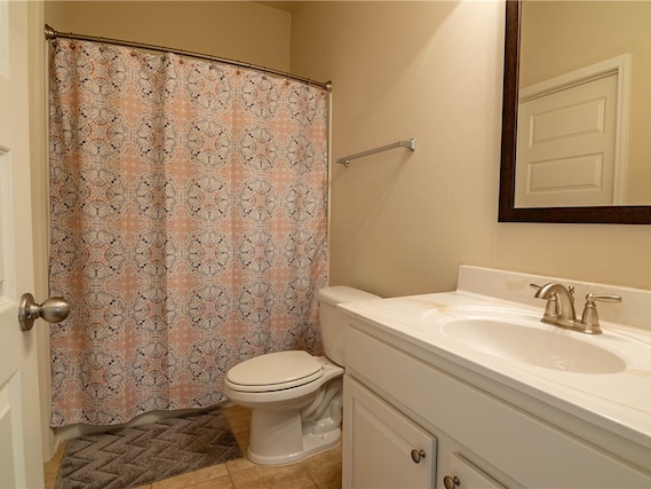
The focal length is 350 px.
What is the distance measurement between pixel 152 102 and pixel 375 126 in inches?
42.5

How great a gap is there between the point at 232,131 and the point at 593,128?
61.4 inches

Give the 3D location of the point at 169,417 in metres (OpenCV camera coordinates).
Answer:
(-0.83, 0.92, 1.90)

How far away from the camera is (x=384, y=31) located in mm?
1621

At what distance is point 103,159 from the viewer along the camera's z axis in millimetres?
1637

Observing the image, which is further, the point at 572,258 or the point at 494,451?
the point at 572,258

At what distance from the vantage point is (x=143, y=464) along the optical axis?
1551 millimetres

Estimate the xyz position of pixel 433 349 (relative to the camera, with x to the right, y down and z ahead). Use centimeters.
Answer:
(23, 22, 74)

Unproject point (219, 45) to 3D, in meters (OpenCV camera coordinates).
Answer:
(-0.71, -1.34, 2.40)

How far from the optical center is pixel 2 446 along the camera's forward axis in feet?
1.79

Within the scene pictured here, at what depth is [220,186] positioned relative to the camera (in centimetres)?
185

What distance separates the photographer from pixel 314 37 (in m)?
2.29

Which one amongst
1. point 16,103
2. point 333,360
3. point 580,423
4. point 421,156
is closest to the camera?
point 580,423

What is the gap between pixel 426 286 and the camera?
144 centimetres

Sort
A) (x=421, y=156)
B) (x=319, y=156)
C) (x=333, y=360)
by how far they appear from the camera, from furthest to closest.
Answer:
(x=319, y=156)
(x=333, y=360)
(x=421, y=156)

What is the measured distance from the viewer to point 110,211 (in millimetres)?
1656

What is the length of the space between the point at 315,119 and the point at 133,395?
1746 mm

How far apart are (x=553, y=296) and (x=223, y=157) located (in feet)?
5.17

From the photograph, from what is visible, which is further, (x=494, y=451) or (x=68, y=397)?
(x=68, y=397)

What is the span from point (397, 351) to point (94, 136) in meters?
1.61

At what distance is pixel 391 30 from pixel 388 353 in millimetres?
1415

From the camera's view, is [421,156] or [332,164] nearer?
[421,156]

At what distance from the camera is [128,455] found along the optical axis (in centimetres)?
161
